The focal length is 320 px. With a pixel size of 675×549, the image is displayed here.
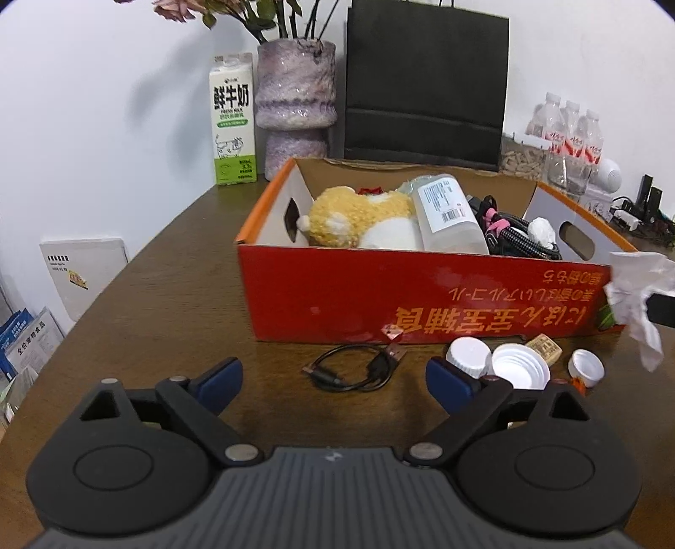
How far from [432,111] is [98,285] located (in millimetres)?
993

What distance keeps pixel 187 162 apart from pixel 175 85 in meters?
0.177

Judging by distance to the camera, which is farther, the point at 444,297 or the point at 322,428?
the point at 444,297

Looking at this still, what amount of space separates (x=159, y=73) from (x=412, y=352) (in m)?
0.699

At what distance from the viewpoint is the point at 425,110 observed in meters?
0.423

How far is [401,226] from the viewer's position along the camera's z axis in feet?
0.782

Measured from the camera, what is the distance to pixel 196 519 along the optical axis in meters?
0.037

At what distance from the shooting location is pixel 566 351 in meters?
0.189

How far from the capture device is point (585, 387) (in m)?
0.157

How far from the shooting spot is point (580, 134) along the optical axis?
1.490 ft

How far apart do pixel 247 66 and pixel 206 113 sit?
0.164 m

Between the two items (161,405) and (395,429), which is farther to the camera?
(395,429)

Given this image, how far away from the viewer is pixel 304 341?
0.198 metres

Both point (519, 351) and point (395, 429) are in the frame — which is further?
point (519, 351)

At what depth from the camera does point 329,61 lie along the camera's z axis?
40.0 centimetres

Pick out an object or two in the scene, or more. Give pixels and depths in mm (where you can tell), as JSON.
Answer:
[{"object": "black paper bag", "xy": [426, 80], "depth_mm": 396}, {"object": "milk carton", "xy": [233, 121], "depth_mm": 455}, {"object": "cork", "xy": [543, 347], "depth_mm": 179}, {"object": "black USB cable", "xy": [355, 367]}, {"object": "plush toy", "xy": [355, 217], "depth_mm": 263}, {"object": "bottle", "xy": [448, 213], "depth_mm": 208}]

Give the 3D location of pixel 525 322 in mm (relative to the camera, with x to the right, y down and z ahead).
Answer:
(132, 27, 189)

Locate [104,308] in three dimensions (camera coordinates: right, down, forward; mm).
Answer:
(-205, 23, 226)
